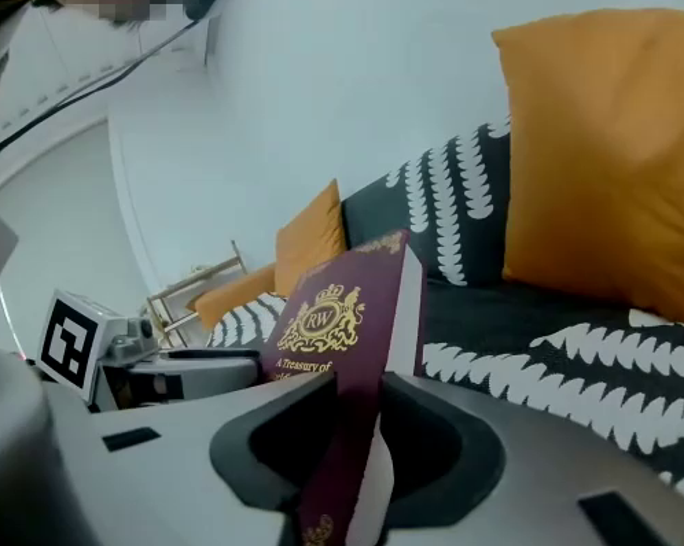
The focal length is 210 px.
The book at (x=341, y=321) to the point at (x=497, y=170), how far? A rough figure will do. 13 inches
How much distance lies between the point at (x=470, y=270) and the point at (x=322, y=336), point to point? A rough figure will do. 13 inches
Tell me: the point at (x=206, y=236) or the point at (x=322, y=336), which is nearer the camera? The point at (x=322, y=336)
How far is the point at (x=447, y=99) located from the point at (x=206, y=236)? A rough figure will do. 63 inches
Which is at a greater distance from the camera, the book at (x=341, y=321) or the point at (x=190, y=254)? The point at (x=190, y=254)
